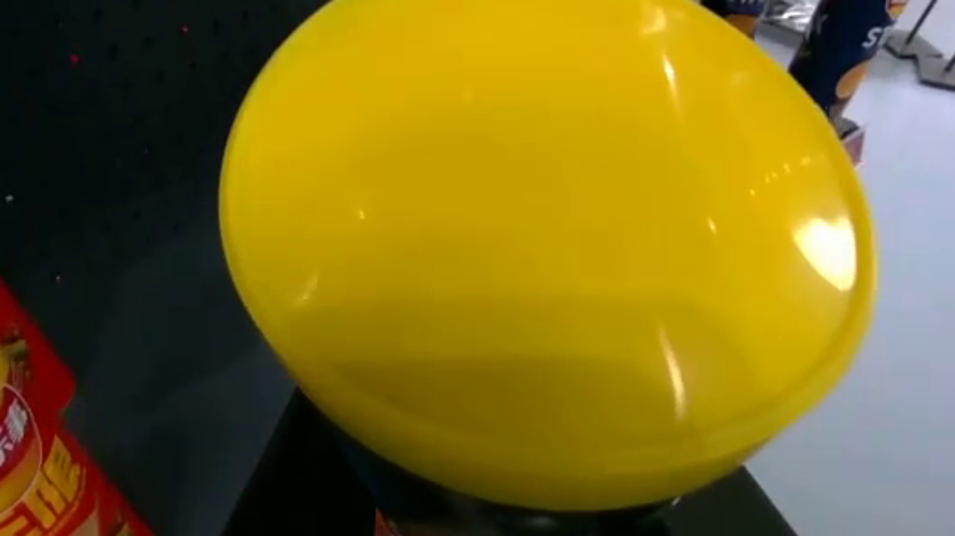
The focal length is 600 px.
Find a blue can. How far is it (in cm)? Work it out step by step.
Location: (861, 28)
Edge pixels: (812, 18), (874, 54)
Apparent size = √((874 - 812)² + (54 - 18)²) = 72 px
Real size ≈ 6.5 cm
Distance = focal length · real size / apparent size = 600 · 6.5 / 72 = 54.2 cm
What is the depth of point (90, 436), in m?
0.379
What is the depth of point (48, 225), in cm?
44.0
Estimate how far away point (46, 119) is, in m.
0.406
